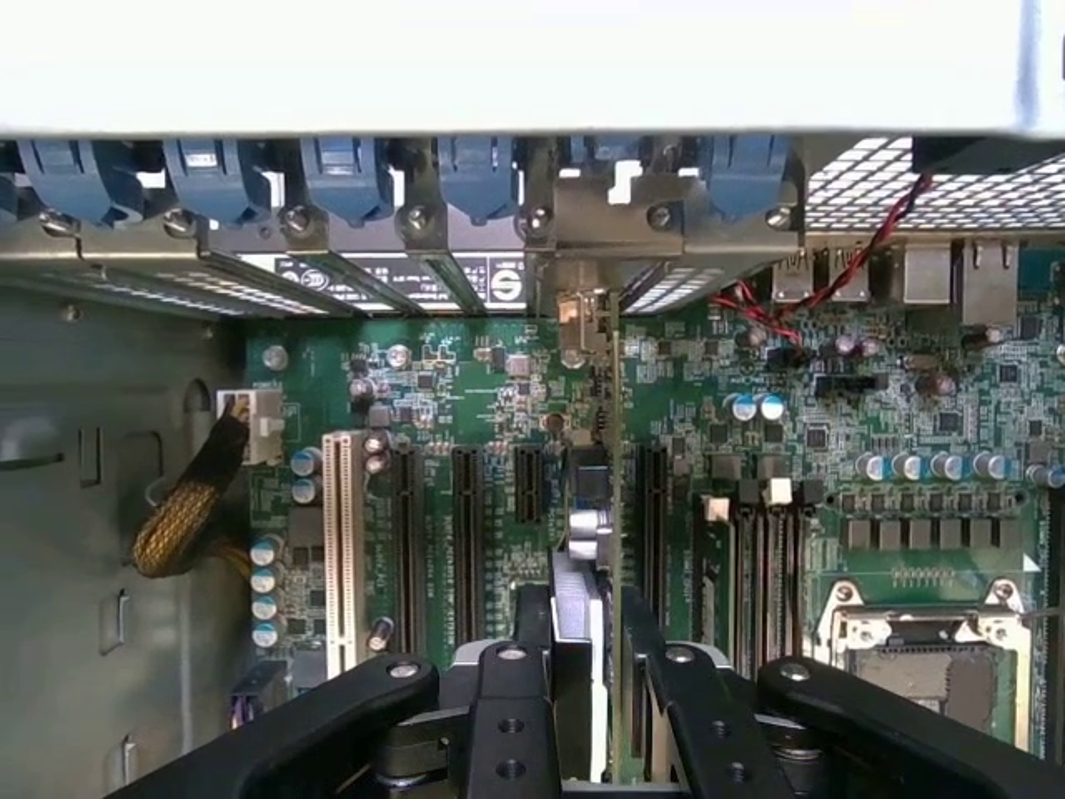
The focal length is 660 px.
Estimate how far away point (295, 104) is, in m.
0.068
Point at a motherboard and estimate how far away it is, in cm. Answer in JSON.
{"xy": [837, 498], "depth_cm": 22.4}
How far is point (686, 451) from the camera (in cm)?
22.3
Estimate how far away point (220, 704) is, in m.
0.212
